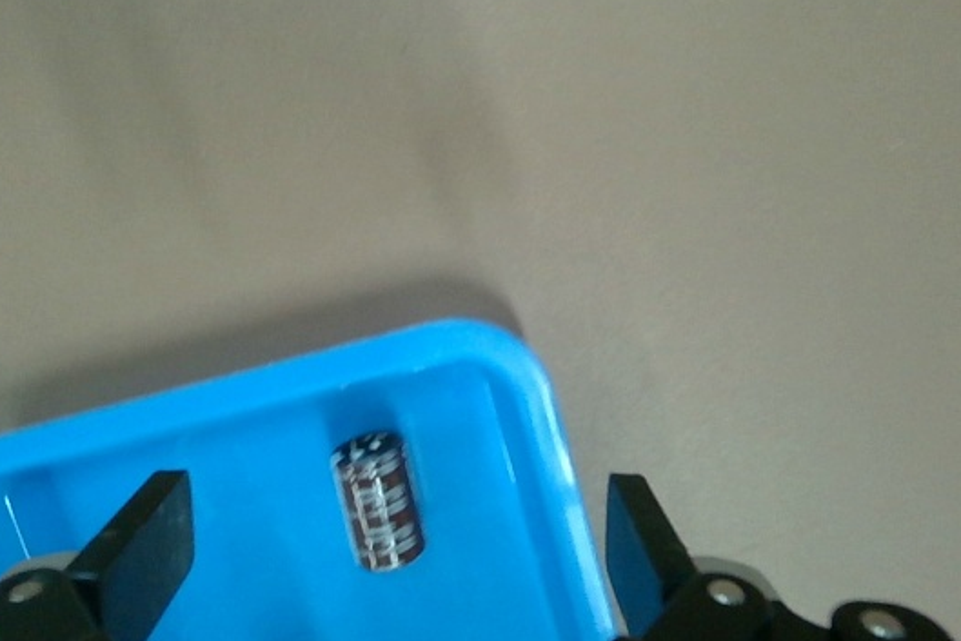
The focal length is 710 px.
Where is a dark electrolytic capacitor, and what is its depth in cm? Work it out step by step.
Location: (371, 469)
Opposite edges: (364, 434), (391, 569)
Size in pixels = sqrt((391 - 364)^2 + (569 - 434)^2) = 138 px
Real size ≈ 5.2 cm
Depth = focal length * real size / size in pixels = 710 * 5.2 / 138 = 26.8 cm
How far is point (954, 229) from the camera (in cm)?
27.8
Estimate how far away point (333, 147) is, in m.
0.280
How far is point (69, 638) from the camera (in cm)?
8.9
